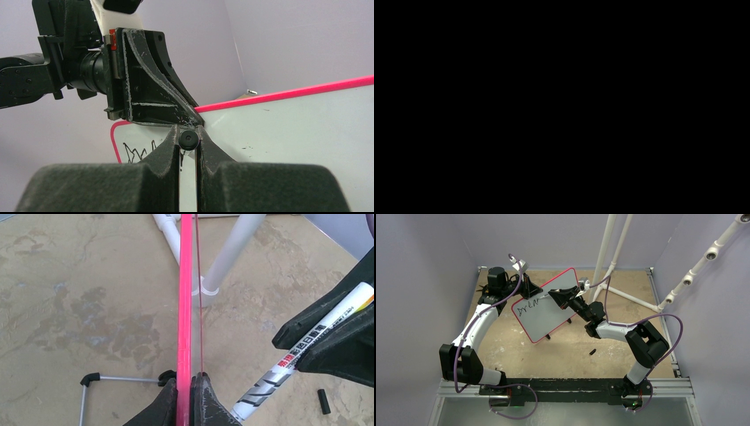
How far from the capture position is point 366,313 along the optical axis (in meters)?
0.138

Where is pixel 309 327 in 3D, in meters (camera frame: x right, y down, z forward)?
(0.061, 0.004, 0.145)

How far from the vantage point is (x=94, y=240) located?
0.508 meters

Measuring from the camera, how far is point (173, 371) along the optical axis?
1.412ft

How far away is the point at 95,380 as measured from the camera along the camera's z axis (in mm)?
395

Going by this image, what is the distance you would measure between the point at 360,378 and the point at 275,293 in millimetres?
418

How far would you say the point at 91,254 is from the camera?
493 mm

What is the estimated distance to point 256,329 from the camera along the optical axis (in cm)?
51.2

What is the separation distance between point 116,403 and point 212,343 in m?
0.171

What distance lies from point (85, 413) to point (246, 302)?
0.318 m

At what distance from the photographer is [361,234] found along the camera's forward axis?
71.1cm

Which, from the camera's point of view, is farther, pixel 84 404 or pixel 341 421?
pixel 341 421

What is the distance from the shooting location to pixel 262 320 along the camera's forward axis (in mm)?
525

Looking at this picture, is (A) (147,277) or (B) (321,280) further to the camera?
(B) (321,280)

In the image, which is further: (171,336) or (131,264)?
(131,264)

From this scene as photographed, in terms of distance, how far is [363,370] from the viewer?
6.44 inches

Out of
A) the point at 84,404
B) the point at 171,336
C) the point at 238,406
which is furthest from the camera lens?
the point at 171,336

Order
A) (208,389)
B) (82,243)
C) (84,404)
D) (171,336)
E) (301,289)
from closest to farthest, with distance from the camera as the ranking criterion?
(208,389) → (84,404) → (171,336) → (82,243) → (301,289)

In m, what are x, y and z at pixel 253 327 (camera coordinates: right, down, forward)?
(0.115, 0.013, 0.511)

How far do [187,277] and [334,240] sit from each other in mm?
751

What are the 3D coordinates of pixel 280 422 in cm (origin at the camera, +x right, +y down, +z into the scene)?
(14.3, 15.6, 43.8)

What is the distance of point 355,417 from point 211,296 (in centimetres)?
31.9

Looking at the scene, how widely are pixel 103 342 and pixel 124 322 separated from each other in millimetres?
43
